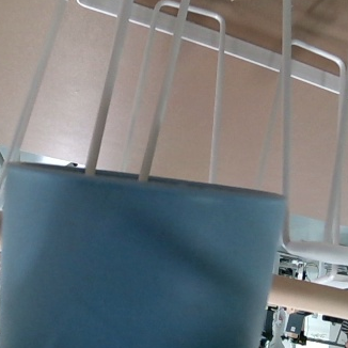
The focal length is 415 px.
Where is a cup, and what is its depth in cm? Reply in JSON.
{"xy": [137, 303], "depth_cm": 8.6}
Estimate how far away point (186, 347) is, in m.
0.089
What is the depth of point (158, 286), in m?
0.085
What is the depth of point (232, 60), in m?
0.307
